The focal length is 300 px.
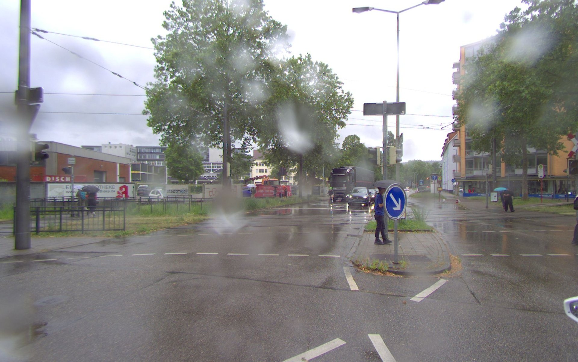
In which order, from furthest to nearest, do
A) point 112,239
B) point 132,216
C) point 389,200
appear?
point 132,216
point 112,239
point 389,200

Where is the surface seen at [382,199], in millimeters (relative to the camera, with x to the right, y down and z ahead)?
(1725, 301, 5585)

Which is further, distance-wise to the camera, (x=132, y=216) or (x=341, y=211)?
(x=132, y=216)

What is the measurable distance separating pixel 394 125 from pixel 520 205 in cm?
1972

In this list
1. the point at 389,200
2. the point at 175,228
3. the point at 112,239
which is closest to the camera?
the point at 389,200

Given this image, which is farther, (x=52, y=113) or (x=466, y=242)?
(x=52, y=113)

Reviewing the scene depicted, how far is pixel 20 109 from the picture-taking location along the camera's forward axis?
316 inches

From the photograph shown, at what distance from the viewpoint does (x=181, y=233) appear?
568 inches

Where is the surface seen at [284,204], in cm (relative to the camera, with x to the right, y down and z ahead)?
(-58, 197, 2792)

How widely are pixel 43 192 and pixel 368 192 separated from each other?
23.1m

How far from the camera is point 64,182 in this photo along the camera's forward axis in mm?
20981

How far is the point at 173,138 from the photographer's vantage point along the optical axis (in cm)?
2562

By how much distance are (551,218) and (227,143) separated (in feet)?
69.4

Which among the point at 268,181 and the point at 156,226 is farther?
the point at 268,181

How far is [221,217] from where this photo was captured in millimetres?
15864

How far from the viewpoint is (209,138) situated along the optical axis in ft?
90.6

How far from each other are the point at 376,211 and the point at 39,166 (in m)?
28.2

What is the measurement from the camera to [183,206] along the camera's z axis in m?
18.5

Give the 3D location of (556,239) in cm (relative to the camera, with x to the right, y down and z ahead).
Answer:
(789, 159, 883)

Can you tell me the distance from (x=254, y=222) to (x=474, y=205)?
2083 cm

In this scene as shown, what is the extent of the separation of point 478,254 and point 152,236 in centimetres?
2513

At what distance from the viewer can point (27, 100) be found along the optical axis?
8.16 m

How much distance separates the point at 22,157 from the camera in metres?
8.07
